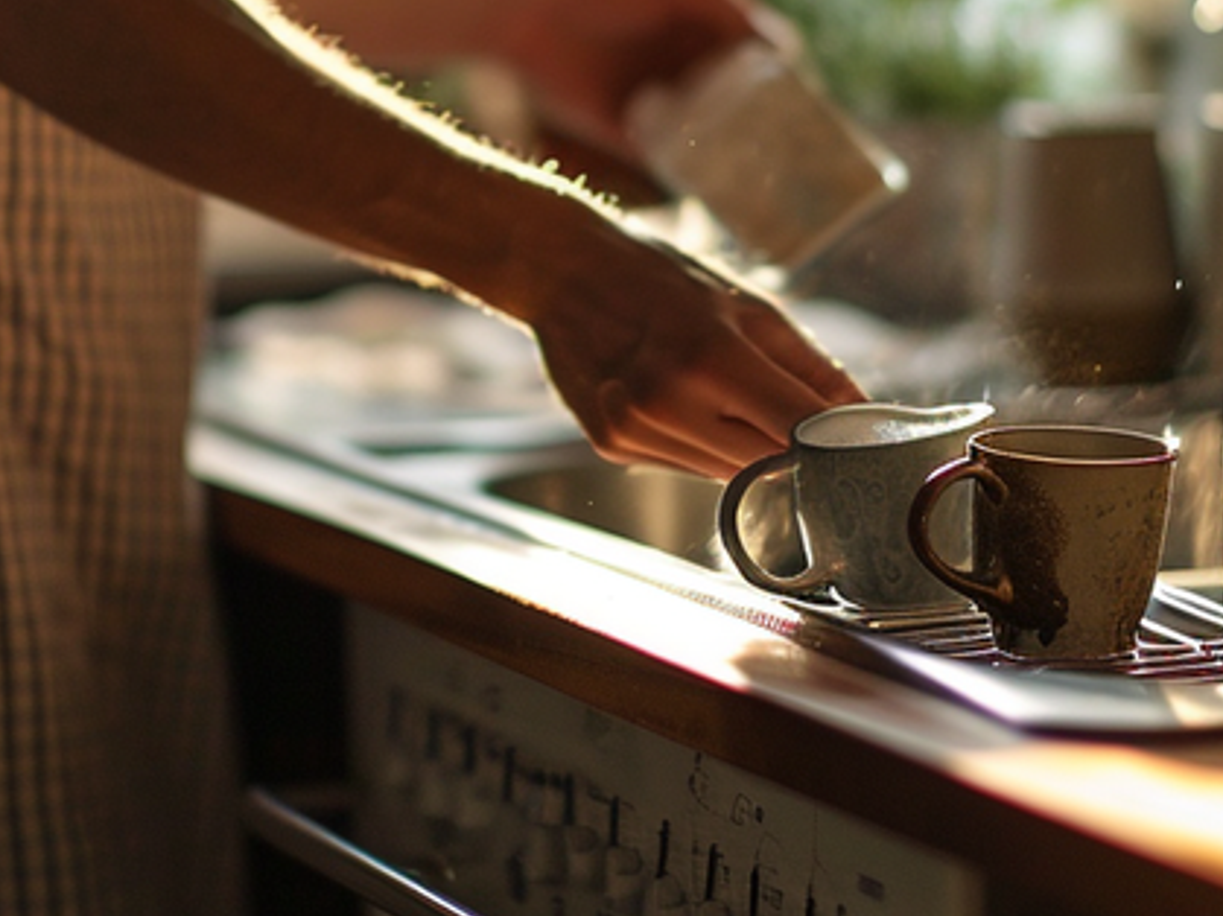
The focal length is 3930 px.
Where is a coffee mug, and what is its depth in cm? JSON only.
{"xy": [1058, 535], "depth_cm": 157.3}
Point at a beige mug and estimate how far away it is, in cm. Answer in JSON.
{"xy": [853, 500], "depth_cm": 166.6}
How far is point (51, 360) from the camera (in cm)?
202.5
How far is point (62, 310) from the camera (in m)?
2.025
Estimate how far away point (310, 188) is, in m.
1.728
